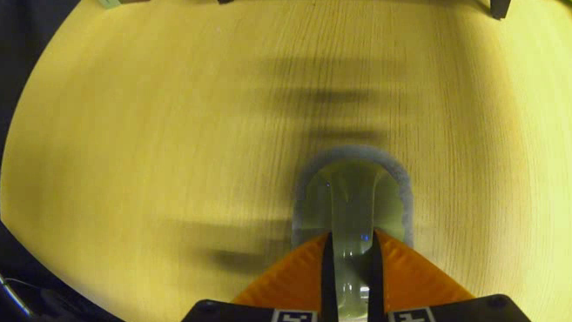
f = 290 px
distance the point at (258,150) to the table at (137,145) (cm): 12
the point at (415,286) / the point at (265,177) distance (cm): 14
the point at (140,137) depth value (cm): 24
farther object (the table at (137,145) | the point at (265,177)): table at (137,145)
depth to the point at (415,286) (cm): 9
range to the point at (258,150) (cm): 21
3D distance between the point at (539,220) and the point at (515,160) (cm): 6
